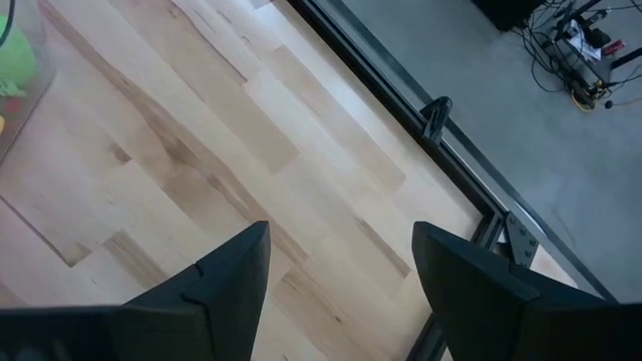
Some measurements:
distance from camera to the lime-green fruit (cm) = 24.5
gripper lateral delta to the lime-green fruit (cm) = left: 23.9
Hand cam up/down from the gripper's centerline for the lime-green fruit = up
